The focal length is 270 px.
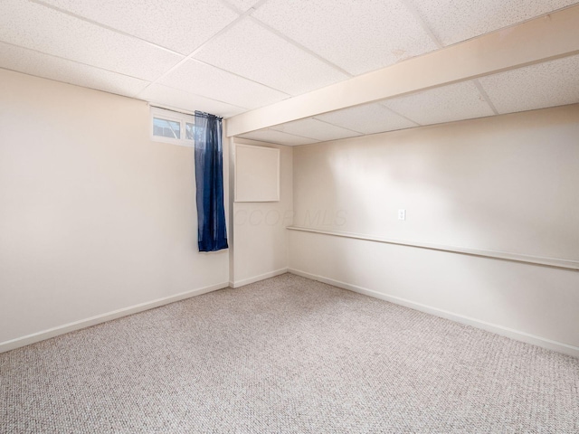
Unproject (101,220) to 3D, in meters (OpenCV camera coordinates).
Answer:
(-1.88, 0.03, 2.74)

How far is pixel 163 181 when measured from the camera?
10.3 feet

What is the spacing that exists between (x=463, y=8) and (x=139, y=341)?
3.34 m

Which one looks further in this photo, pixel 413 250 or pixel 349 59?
pixel 413 250

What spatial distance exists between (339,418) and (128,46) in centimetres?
273

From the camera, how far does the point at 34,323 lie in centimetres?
242

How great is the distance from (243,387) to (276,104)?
103 inches

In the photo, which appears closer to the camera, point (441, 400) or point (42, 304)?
point (441, 400)

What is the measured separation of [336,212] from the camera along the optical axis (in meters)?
4.00

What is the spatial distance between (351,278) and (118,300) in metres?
2.80

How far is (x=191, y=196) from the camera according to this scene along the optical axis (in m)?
3.39

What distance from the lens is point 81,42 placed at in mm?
1802

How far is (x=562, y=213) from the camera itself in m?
2.36

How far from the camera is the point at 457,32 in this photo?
1.66 metres

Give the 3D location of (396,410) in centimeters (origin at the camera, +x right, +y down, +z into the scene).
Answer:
(66, 120, 170)

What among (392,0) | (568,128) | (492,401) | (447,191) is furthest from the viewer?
(447,191)

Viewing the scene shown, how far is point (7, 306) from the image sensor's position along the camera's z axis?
7.53 ft

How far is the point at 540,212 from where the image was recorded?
2.46m

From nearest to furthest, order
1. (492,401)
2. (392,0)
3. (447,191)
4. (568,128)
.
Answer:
(392,0) → (492,401) → (568,128) → (447,191)

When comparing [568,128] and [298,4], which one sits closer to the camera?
[298,4]

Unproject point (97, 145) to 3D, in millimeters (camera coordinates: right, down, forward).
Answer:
(-1876, -702, 2674)

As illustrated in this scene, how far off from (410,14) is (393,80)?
2.05 ft

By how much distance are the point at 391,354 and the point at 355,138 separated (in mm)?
2644
